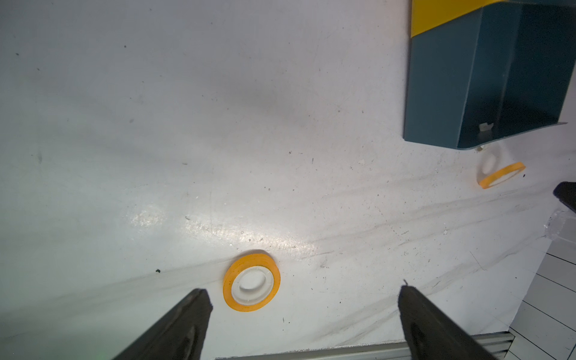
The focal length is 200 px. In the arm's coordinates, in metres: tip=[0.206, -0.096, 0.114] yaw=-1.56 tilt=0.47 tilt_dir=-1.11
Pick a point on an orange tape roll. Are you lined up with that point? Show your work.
Orange tape roll: at (253, 275)
Spot straight below the gripper: (249, 211)
Offset right in the picture ≈ -0.001 m
Offset up in the picture ≈ -0.064 m
Picture right, in the arm's axes = (cos(yaw), sin(yaw)) = (cos(-1.56), sin(-1.56)) = (0.011, -1.000)
Picture up, in the arm's axes = (-sin(yaw), cos(yaw)) = (1.000, 0.011)
Move = offset right × picture right + offset up × picture up = -0.001 × (0.011, -1.000) + (-0.064) × (1.000, 0.011) = (-0.064, 0.000) m
New position = tip + move = (0.206, -0.096) + (-0.064, 0.000) = (0.142, -0.096) m
Length of the move = √((-0.064)² + 0.000²) = 0.064 m
Lined up (within 0.02 m)? 0.064 ≥ 0.02, so no
